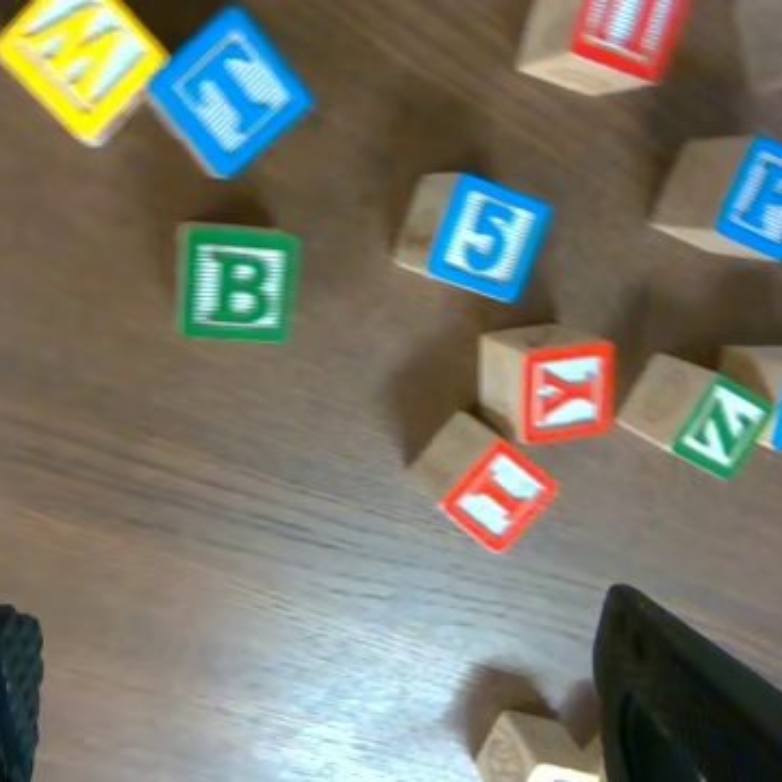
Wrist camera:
The blue-topped block near [229, 94] is on the left or the right of the end effector?
(A) left (B) right
-> (A) left
Which do the jaws come closer to, the green block near [237, 261] or the yellow block near [79, 46]?
(A) the green block (B) the yellow block
-> (A) the green block
Please tell me if, in the camera image, the end effector must shift up or down to be aimed at the blue-topped block near [229, 94].
(A) down (B) up
-> (B) up
What forward advance puts the fingertips level with the blue-topped block near [229, 94]?
(A) 179 millimetres (B) 124 millimetres (C) 258 millimetres
-> (B) 124 millimetres
